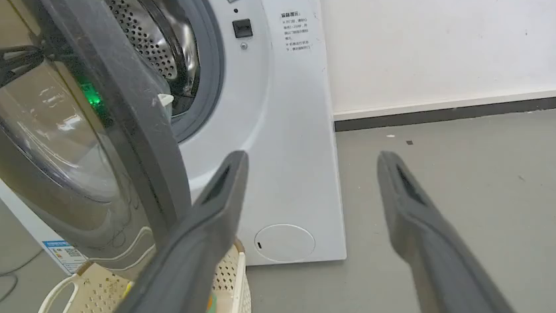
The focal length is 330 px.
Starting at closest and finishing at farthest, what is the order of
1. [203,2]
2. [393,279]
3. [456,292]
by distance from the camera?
[456,292], [203,2], [393,279]

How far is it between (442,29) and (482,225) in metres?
0.521

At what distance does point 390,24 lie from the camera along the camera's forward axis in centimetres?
83.8

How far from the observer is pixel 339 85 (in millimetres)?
948

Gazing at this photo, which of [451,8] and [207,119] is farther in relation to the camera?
[451,8]

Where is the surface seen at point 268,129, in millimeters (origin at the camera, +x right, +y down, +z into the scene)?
(-13, -39, 475)

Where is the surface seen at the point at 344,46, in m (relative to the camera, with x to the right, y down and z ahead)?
(0.188, -0.310, 0.887)

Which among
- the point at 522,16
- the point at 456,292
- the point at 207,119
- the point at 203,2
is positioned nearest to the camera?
the point at 456,292

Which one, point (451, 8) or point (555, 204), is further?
point (451, 8)

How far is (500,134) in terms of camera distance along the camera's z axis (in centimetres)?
87.3

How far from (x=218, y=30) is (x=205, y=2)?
1.40 inches

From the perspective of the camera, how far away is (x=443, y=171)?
0.804 metres

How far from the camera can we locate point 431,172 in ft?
2.671

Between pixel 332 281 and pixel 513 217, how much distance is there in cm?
41.2

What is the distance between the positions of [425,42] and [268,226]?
667 mm

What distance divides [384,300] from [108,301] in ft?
1.636

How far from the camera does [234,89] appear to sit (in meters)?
0.464

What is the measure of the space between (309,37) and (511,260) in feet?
1.841

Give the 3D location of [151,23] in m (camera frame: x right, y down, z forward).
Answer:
(-0.306, -0.323, 0.800)

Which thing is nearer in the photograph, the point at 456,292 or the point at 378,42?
the point at 456,292

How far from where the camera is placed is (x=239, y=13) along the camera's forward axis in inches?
15.78

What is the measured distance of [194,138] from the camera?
0.519 m

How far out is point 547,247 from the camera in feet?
1.903
